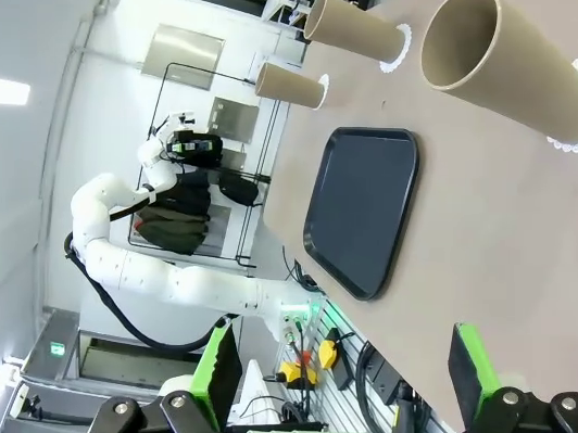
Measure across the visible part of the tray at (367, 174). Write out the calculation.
Actual span ≈ 26.3 cm
Opposite edges: (339, 283), (379, 129)
Span in pixels = √((379 - 339)² + (283 - 129)²) = 159 px
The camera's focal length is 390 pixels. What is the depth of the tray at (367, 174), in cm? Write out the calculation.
Depth = focal length × actual span / span in pixels = 390 × 26.3 / 159 = 64.5 cm
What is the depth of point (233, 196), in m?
4.208
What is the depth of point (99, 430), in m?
0.074
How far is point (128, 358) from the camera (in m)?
4.496
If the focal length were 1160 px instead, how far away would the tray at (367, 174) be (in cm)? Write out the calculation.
Depth = focal length × actual span / span in pixels = 1160 × 26.3 / 159 = 191.9 cm
